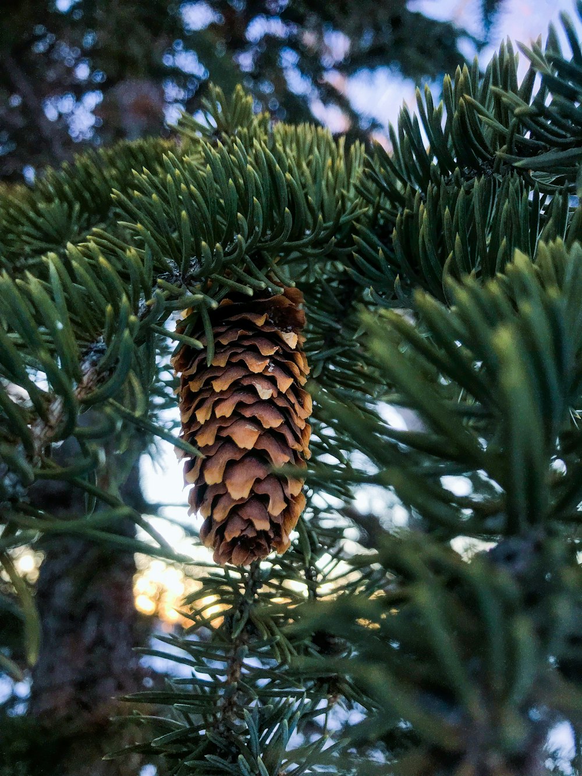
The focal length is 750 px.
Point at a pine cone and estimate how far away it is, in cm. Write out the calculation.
Position in the image: (247, 425)
Edges: (240, 565), (254, 297)
Size in the image = sqrt((254 - 240)^2 + (565 - 297)^2) = 268 px
Actual size ≈ 5.2 cm
Depth = focal length * actual size / size in the image = 750 * 5.2 / 268 = 14.6 cm
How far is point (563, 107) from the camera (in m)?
0.125
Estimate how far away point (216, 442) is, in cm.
14.4
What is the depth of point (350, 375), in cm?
19.2
